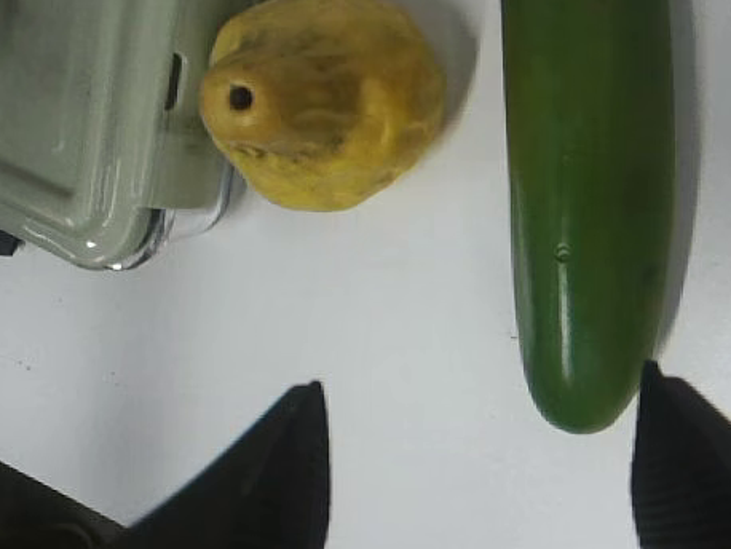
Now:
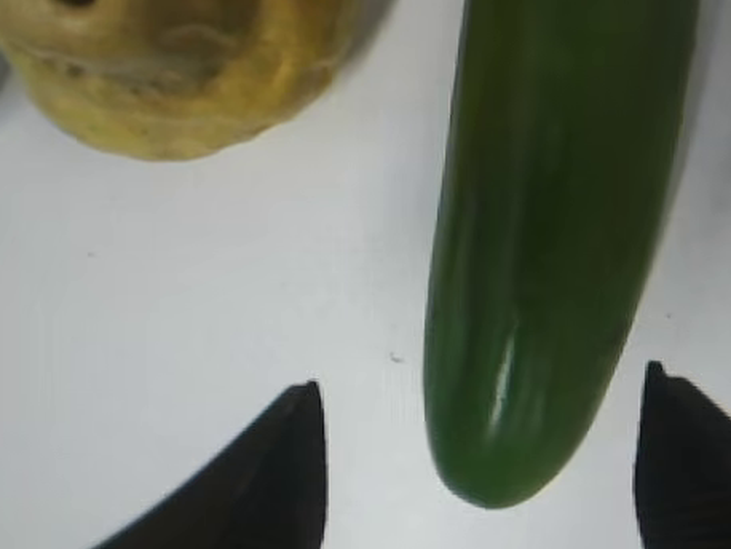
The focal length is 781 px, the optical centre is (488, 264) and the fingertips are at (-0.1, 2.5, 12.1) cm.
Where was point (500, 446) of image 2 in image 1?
[575, 380]
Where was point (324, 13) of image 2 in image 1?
[405, 90]
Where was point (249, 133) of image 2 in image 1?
[382, 181]
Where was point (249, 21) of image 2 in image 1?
[355, 103]
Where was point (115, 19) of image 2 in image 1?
[263, 113]
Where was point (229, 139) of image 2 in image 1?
[367, 187]
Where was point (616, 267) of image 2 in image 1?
[636, 222]
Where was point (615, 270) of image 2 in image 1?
[635, 225]
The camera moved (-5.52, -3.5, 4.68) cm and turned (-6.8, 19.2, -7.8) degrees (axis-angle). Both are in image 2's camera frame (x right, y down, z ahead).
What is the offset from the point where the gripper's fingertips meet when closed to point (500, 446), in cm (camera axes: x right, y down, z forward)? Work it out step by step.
In image 1: (575, 380)
Lens distortion: small
Without the rotation = (575, 380) rotated by (6.8, -19.2, 7.8) degrees = (300, 280)
Disparity in x = 300 − 500 = -200 px
Pixels from centre = 300 − 488 = -188 px
Depth = (focal length × move right − pixels from centre × move ahead) ÷ disparity = (781 × (-5.52) − (-188) × 4.68) ÷ (-200) = (-4311.12 − (-879.84)) ÷ (-200) = -3431.28 ÷ (-200) = 17.2 cm
Right of the camera = (x − centre x) × depth ÷ focal length = (500 − 488) × 17.2 ÷ 781 = 0.3 cm
Down from the camera = (y − centre y) × depth ÷ focal length = (446 − 264) × 17.2 ÷ 781 = 4.0 cm
Offset = (right, down, depth) − fingertips = (0.3, 4.0, 17.2) − (-0.1, 2.5, 12.1) = (0.4, 1.5, 5.1) cm
Between the fingers? no
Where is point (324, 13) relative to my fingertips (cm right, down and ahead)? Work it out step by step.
In image 1: (405, 90)
Lens distortion: small
Without the rotation = (405, 90) rotated by (6.8, -19.2, 7.8) degrees = (147, -64)
Disparity in x = 147 − 324 = -177 px
Pixels from centre = 147 − 488 = -341 px
Depth = (focal length × move right − pixels from centre × move ahead) ÷ disparity = (781 × (-5.52) − (-341) × 4.68) ÷ (-177) = (-4311.12 − (-1595.88)) ÷ (-177) = -2715.24 ÷ (-177) = 15.3 cm
Right of the camera = (x − centre x) × depth ÷ focal length = (324 − 488) × 15.3 ÷ 781 = -3.2 cm
Down from the camera = (y − centre y) × depth ÷ focal length = (13 − 264) × 15.3 ÷ 781 = -4.9 cm
Offset = (right, down, depth) − fingertips = (-3.2, -4.9, 15.3) − (-0.1, 2.5, 12.1) = (-3.1, -7.4, 3.2) cm
Between the fingers? no
